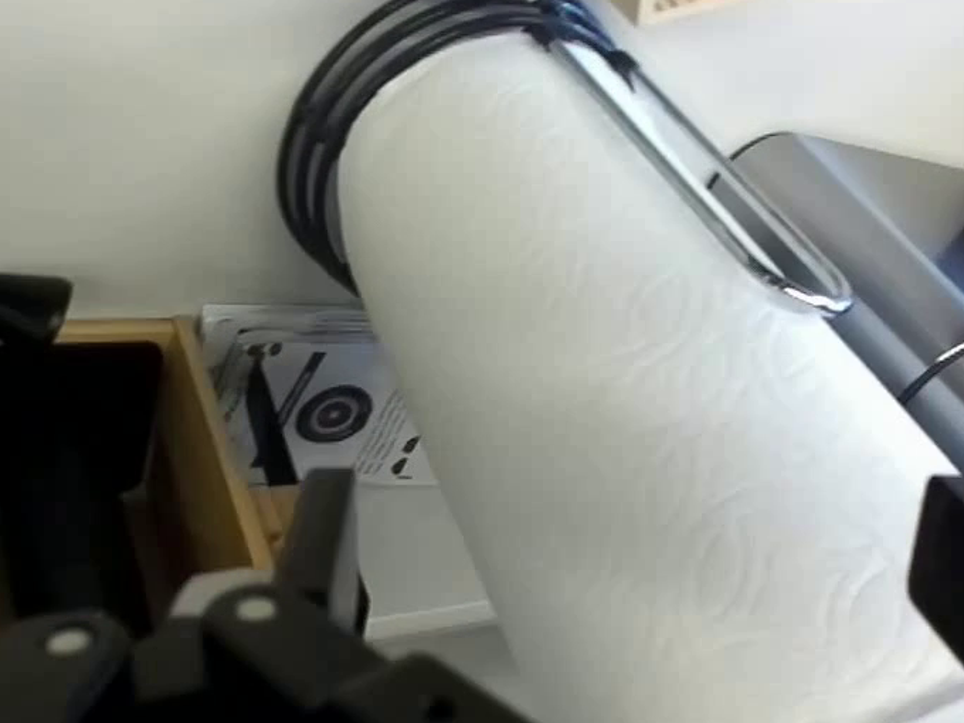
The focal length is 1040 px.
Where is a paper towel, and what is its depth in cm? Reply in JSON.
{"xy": [685, 461], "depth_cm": 27.3}
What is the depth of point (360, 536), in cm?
63.0
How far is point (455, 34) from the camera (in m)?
0.398
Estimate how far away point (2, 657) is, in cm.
10.6
